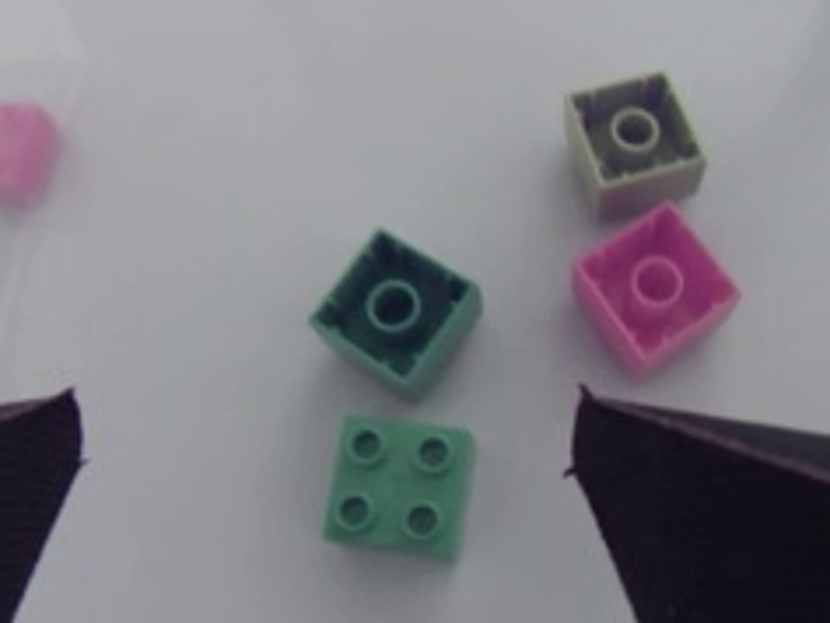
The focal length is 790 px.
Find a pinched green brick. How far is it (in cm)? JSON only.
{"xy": [400, 460], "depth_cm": 18.0}
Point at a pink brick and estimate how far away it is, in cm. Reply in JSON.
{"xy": [12, 141], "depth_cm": 25.9}
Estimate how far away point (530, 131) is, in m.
0.234
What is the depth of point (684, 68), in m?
0.230
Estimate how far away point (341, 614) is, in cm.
18.3
